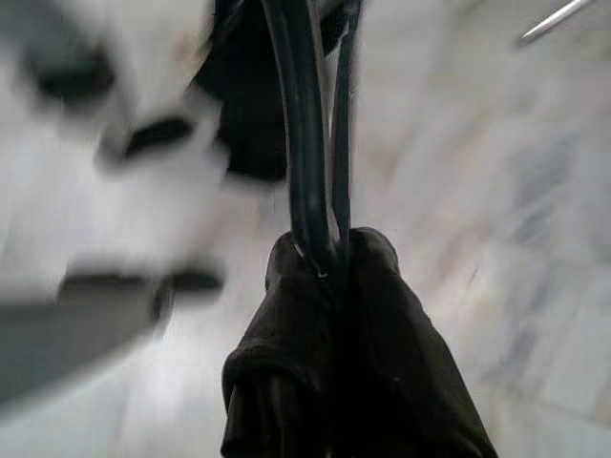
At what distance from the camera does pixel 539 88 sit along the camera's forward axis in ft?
2.75

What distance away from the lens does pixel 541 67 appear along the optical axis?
0.84m

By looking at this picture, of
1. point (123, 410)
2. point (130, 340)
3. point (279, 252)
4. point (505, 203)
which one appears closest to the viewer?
point (279, 252)

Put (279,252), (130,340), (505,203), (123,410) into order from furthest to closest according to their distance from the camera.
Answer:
(505,203)
(123,410)
(130,340)
(279,252)

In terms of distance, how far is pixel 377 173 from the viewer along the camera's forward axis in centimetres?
78.5

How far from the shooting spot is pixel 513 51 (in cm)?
84.0

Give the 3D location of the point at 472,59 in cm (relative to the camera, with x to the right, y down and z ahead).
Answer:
(36.2, -36.3, 83.4)

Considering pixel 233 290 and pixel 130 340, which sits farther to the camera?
pixel 233 290

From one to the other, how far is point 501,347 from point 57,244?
0.89 meters

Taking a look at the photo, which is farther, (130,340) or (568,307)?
(568,307)

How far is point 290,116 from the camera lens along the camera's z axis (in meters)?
0.07

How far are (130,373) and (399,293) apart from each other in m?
0.77

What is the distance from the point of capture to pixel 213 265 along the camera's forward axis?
0.74 meters

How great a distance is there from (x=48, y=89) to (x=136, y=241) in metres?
0.39

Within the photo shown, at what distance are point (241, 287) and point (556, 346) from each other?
0.65m

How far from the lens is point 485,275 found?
779mm

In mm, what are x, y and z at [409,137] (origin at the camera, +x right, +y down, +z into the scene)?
(216, -184, 805)

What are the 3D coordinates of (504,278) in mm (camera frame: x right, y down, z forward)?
(406, 108, 784)

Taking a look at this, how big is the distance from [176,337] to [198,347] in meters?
0.05

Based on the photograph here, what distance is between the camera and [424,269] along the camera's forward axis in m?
0.77

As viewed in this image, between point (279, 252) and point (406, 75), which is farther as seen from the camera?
point (406, 75)

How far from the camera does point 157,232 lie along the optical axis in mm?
733

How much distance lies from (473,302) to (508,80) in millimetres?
489
